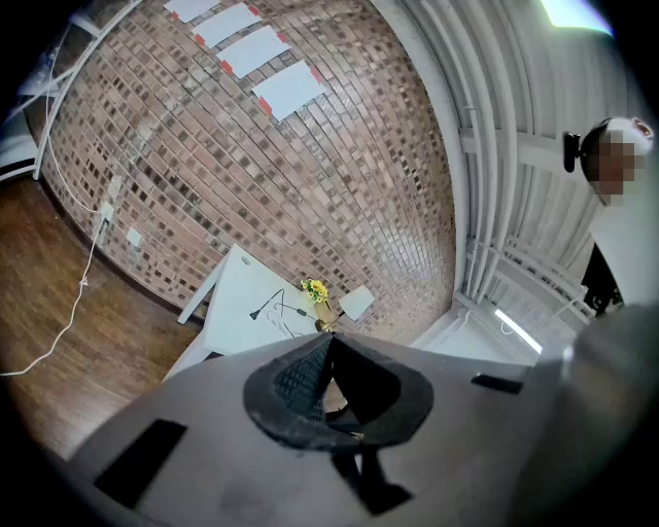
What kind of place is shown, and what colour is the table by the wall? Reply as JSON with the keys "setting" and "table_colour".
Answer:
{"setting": "indoor room", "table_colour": "white"}
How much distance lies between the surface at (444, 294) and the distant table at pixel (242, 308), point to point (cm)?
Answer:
About 313.7cm.
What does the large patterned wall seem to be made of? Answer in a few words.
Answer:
Brick
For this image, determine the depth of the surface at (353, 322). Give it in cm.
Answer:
Its depth is about 163.5cm.
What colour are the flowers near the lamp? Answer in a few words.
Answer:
Mostly yellow
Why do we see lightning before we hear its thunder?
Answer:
Light travels through air much faster than sound does.
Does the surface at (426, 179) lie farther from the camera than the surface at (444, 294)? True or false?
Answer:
False
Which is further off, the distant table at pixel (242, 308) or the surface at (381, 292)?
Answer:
the surface at (381, 292)
